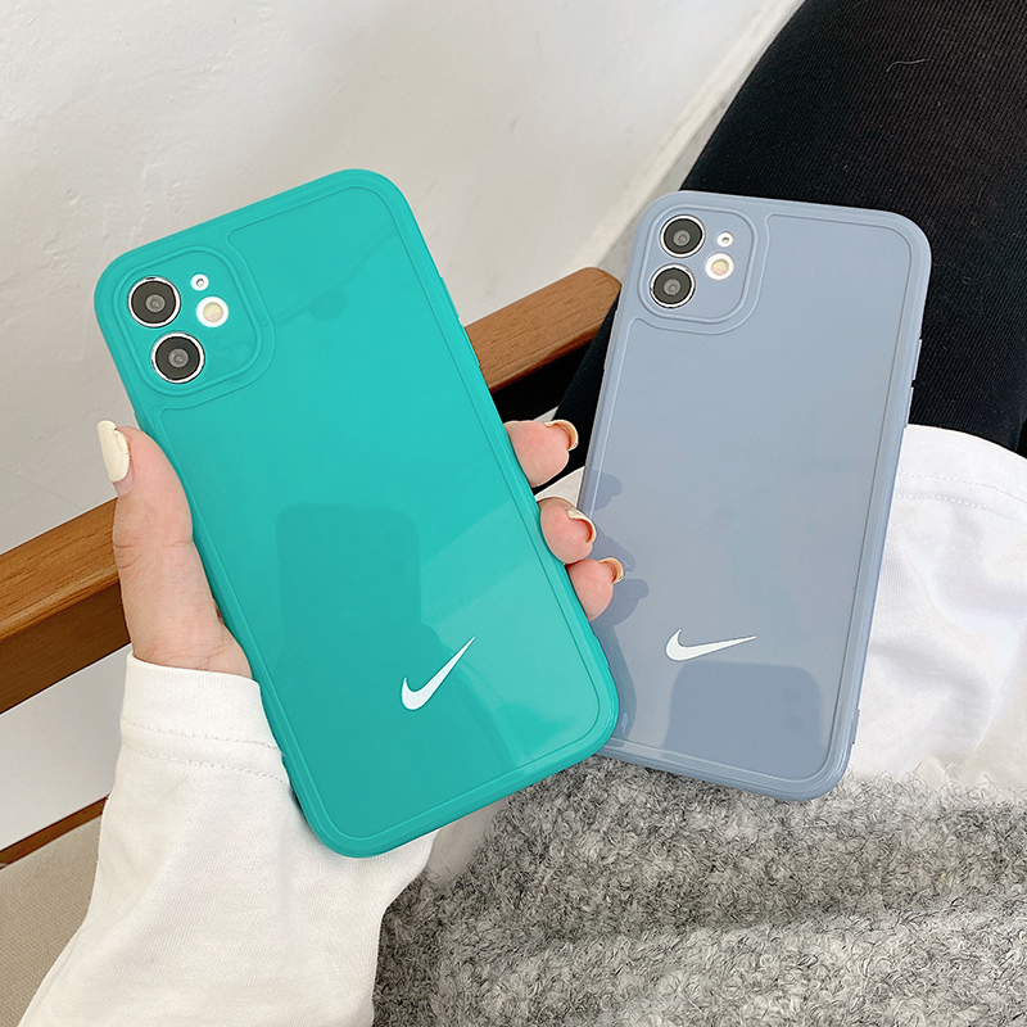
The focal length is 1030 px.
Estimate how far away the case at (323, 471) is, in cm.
24.8
